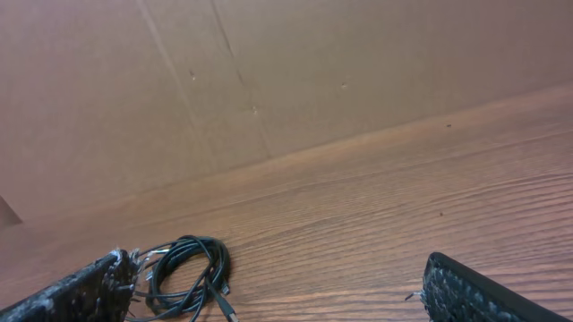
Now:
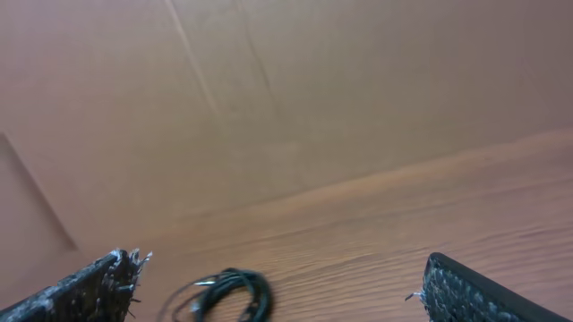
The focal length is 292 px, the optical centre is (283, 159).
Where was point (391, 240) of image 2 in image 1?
[350, 203]
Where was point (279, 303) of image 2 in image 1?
[238, 267]
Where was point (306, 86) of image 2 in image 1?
[270, 47]
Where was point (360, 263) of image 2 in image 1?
[319, 226]
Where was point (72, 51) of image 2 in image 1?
out of view
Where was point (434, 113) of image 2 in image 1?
[397, 80]
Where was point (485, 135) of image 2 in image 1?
[444, 104]
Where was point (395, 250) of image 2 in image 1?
[353, 213]
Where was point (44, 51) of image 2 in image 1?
out of view
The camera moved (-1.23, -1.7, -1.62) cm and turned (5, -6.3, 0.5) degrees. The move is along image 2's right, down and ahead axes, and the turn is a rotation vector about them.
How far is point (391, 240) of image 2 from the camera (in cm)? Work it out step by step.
In image 1: (350, 203)
Lens distortion: small
Corrected for the turn = (350, 203) rotated by (-5, 6.3, -0.5) degrees = (387, 231)
Parallax in y = 231 − 240 = -9 px, too small to triangulate
Depth ≈ 41.2 cm
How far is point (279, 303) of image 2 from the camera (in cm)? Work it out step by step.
In image 1: (238, 267)
Lens distortion: small
Corrected for the turn = (238, 267) rotated by (-5, 6.3, -0.5) degrees = (270, 296)
Parallax in x = 270 − 279 = -9 px, too small to triangulate
Depth ≈ 38.2 cm
